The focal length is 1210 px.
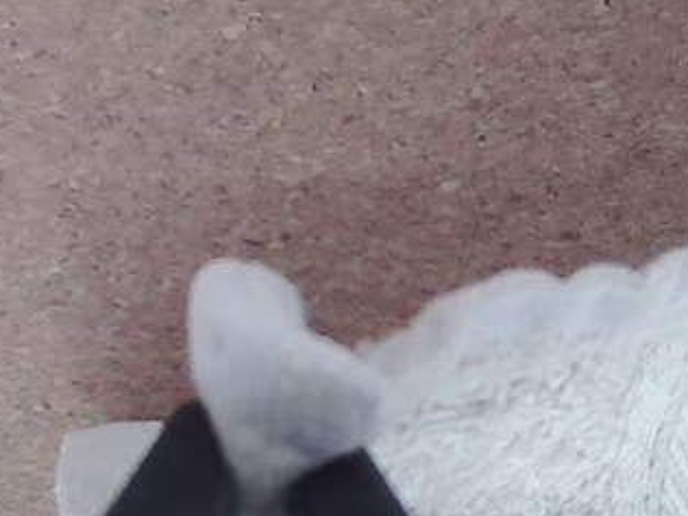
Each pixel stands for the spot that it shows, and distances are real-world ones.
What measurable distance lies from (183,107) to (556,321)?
54 mm

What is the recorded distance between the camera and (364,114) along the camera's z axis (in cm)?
14.8

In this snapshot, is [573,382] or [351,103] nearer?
[573,382]

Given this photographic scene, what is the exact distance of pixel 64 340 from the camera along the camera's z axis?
150 millimetres

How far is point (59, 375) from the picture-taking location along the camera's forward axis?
152mm

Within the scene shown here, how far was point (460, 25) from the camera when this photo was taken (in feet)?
0.480

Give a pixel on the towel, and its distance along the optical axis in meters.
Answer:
(538, 471), 0.118 meters

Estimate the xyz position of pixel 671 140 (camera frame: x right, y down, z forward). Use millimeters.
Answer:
(44, -15, 155)

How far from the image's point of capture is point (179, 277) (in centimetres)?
15.0

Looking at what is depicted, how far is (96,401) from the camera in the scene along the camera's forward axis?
0.503 ft

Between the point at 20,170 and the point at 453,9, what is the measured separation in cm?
5.7

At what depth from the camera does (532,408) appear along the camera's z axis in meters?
0.117

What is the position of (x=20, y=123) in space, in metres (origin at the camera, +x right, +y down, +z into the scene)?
(-0.039, -0.016, 0.141)

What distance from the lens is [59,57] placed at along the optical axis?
0.140 m

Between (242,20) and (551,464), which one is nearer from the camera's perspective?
(551,464)

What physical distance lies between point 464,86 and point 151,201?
1.63 inches
